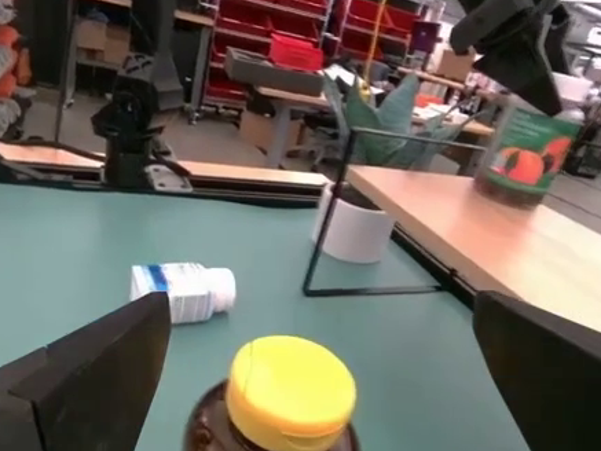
Operator: What depth does the camera see pixel (333,41) at?
Robot: Relative to the camera, pixel (333,41) sits at a depth of 398 cm.
Operator: Tell me the distance between pixel (362,95) and pixel (410,385).
Robot: Measured point to point, pixel (362,95) and pixel (410,385) are 30 cm apart.
Operator: what depth is pixel (572,373) at
Robot: Judging by eye, pixel (572,373) is 8 cm from the camera.
Operator: From the camera's point of view, is pixel (205,121) more than 500 cm away? Reply YES or NO.
Robot: NO
Operator: How much distance separates the camera from pixel (101,387)?
Robot: In camera coordinates, pixel (101,387) has a depth of 7 cm.
Operator: How much distance separates the camera from pixel (410,385)?
Robot: In this image, the depth of pixel (410,385) is roughly 38 cm.
Operator: Pixel (362,95): how much farther than pixel (488,241)?
Robot: The extra depth of pixel (362,95) over pixel (488,241) is 18 cm.
